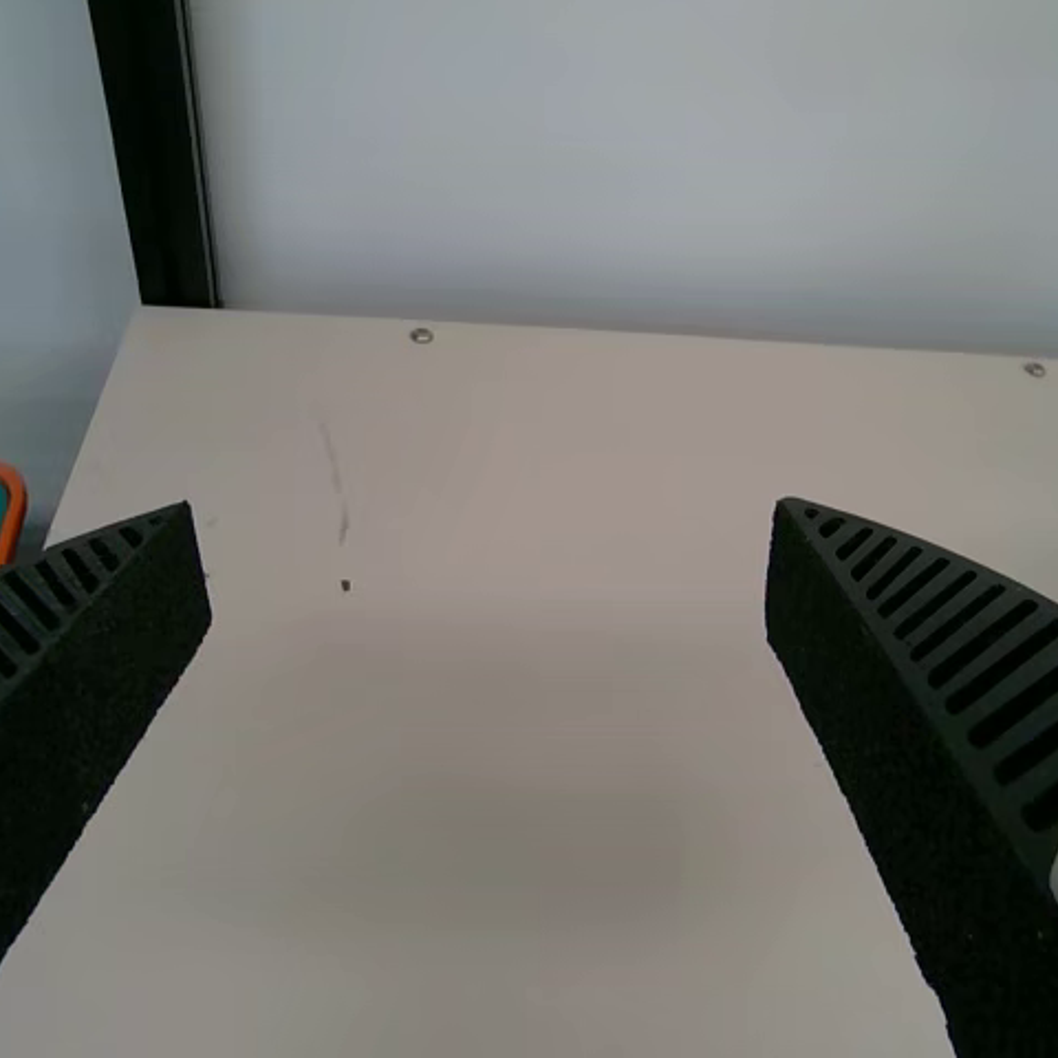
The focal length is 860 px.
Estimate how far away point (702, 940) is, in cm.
29.0
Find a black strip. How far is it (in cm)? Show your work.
Pixel: (159, 148)
Opposite edges: (117, 158), (200, 148)
Span in the image = sqrt((200 - 117)^2 + (158 - 148)^2) = 84 px
Real span: about 4.3 cm
Depth = focal length * real span / span in the image = 860 * 4.3 / 84 = 44.0 cm
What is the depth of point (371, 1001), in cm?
26.1
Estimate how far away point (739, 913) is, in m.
0.30
